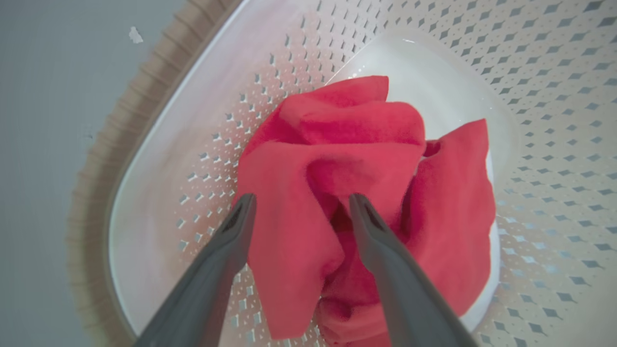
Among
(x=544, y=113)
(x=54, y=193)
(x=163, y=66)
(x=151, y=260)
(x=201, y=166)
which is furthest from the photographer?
(x=54, y=193)

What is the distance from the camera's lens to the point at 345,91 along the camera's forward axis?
147 millimetres

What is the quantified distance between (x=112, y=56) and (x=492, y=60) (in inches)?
13.97

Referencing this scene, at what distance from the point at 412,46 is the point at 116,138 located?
0.234 m

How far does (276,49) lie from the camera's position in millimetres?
124

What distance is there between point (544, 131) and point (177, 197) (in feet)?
0.871

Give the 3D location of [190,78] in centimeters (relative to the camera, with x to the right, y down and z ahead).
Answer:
(-4.6, -3.5, 9.2)

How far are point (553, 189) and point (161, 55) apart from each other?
0.805 feet

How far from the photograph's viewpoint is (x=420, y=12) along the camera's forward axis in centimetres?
18.1

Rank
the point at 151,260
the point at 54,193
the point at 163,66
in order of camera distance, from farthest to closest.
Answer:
the point at 54,193
the point at 151,260
the point at 163,66

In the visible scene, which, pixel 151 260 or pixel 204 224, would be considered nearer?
pixel 151 260

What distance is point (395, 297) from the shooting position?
62 mm

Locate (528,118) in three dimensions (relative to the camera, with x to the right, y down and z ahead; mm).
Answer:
(182, -40, 185)

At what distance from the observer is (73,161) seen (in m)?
0.236

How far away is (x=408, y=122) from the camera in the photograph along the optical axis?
4.38 inches

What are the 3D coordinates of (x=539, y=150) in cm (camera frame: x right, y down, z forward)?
(18.5, -1.4, 18.0)

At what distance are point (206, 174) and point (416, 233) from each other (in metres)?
0.116

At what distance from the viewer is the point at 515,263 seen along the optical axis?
0.152 meters

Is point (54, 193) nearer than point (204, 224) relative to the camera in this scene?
No

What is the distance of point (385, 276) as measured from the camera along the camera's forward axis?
0.068 meters

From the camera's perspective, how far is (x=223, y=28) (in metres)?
0.089

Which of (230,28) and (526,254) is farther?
(526,254)

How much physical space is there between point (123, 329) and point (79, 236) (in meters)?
0.040
